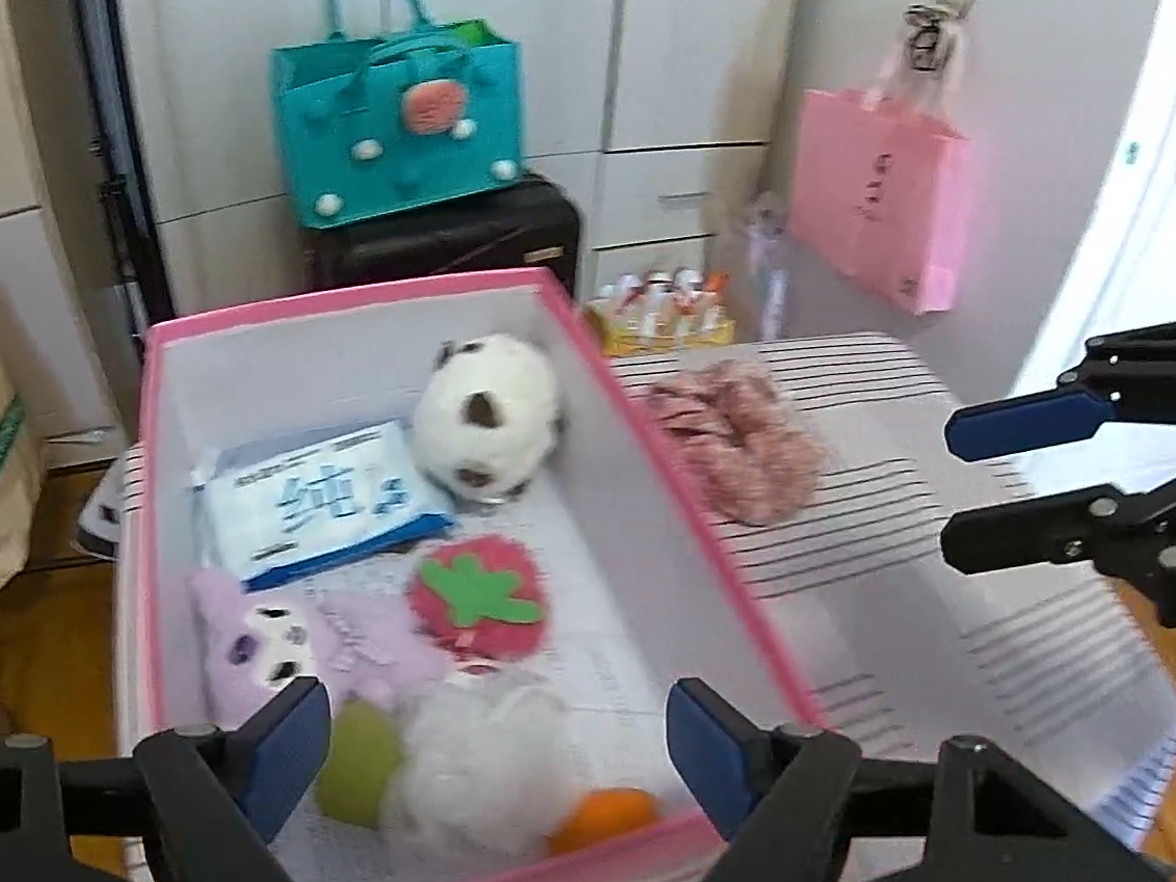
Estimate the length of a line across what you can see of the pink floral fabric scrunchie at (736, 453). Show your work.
Physical size ≈ 10.4 cm
Opposite edges: (695, 369), (793, 518)
Size in pixels = sqrt((793 - 695)^2 + (518 - 369)^2) = 178 px
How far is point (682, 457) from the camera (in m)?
0.42
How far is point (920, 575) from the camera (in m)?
0.41
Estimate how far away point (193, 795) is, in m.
0.09
